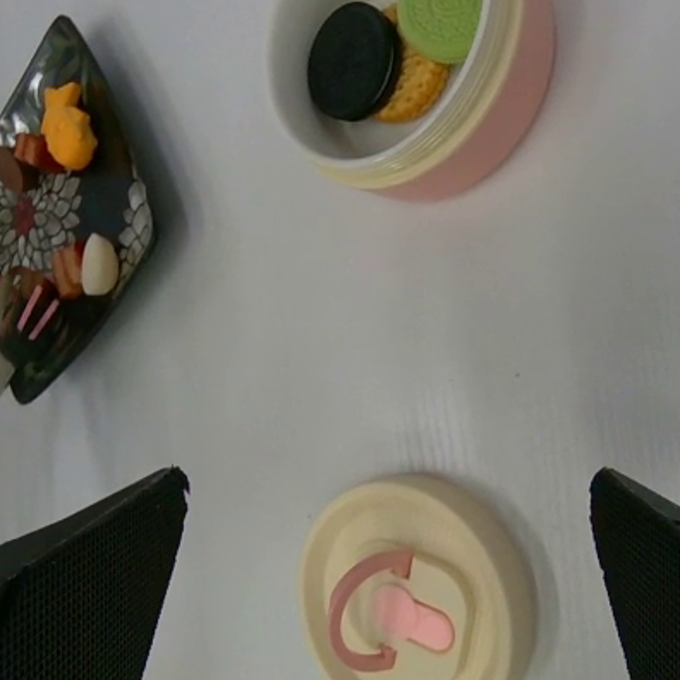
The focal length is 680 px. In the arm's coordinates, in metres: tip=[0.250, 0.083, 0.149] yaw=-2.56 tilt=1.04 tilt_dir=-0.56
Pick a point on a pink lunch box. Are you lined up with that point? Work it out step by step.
Pink lunch box: pixel (512, 72)
Going straight down, the gripper lands at: (591, 447)
Error right in the picture ≈ -0.014 m
Error up in the picture ≈ 0.136 m
Picture right, in the arm's axes = (cos(yaw), sin(yaw)) = (cos(-2.56), sin(-2.56)) = (-0.836, -0.549)
Picture up, in the arm's axes = (-sin(yaw), cos(yaw)) = (0.549, -0.836)
Move = error right × picture right + error up × picture up = -0.014 × (-0.836, -0.549) + 0.136 × (0.549, -0.836) = (0.086, -0.106) m
Target = tip + move = (0.250, 0.083) + (0.086, -0.106) = (0.336, -0.023) m
Distance to move = √(0.086² + (-0.106)²) = 0.136 m
Lined up (within 0.02 m)? 0.136 ≥ 0.02, so no
